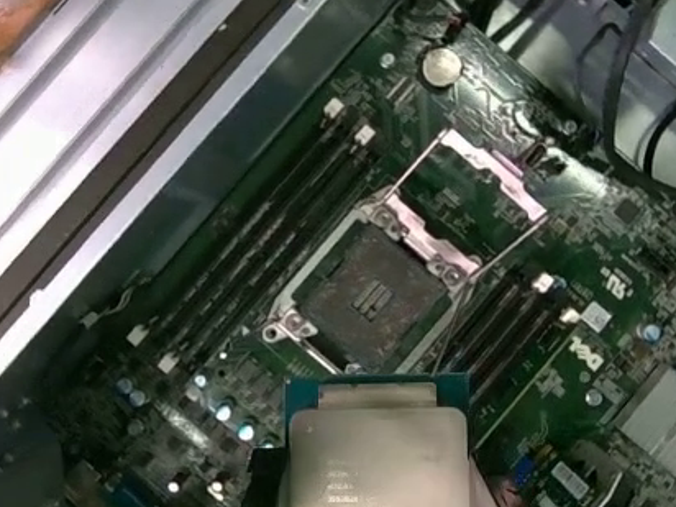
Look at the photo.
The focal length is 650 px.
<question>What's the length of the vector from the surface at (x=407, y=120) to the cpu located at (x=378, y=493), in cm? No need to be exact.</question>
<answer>22 centimetres.</answer>
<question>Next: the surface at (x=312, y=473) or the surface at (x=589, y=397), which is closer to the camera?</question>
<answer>The surface at (x=312, y=473).</answer>
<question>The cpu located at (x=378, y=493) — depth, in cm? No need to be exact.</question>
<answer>15 centimetres.</answer>
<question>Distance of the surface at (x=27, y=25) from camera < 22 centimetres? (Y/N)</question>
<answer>N.</answer>
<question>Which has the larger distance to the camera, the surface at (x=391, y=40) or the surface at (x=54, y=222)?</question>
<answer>The surface at (x=391, y=40).</answer>
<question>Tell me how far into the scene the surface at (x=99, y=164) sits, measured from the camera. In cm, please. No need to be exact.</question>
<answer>18 centimetres.</answer>
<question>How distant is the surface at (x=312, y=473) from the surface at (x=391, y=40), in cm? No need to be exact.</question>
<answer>24 centimetres.</answer>
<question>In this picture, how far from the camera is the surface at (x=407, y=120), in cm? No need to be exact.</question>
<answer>33 centimetres.</answer>
